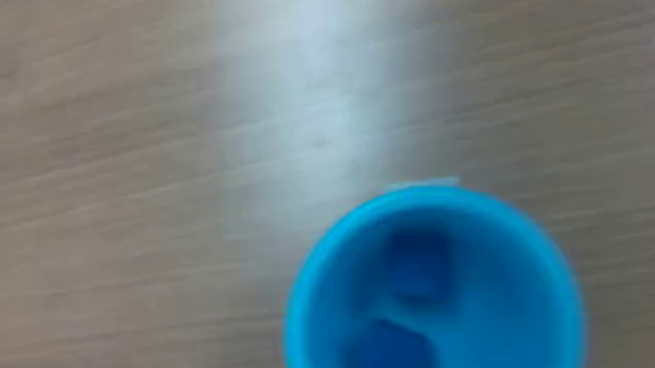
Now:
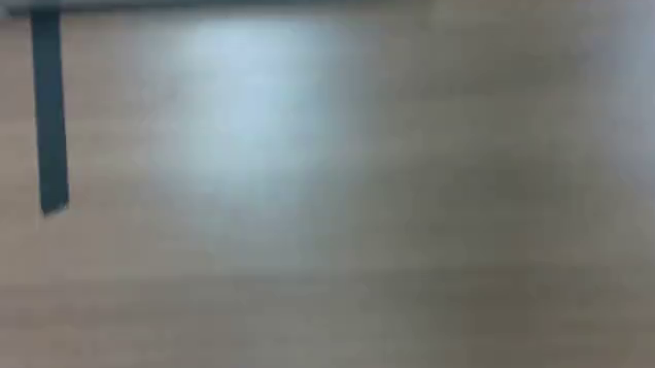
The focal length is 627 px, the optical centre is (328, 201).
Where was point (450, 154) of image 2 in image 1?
out of view
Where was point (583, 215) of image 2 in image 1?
out of view
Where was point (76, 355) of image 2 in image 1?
[193, 182]
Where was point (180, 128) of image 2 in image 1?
out of view
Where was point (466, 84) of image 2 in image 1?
out of view
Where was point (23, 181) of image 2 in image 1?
out of view
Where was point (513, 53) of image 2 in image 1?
out of view
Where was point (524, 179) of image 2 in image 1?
out of view
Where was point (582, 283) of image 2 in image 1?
out of view
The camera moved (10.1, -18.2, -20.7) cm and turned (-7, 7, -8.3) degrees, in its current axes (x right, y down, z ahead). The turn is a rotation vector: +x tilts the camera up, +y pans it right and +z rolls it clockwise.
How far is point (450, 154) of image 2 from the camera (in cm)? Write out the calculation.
Same point in image 1: out of view, so can't triangulate
Estimated depth: about 49.1 cm
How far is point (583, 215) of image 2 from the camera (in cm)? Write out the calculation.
Same point in image 1: out of view, so can't triangulate
Estimated depth: about 48.7 cm
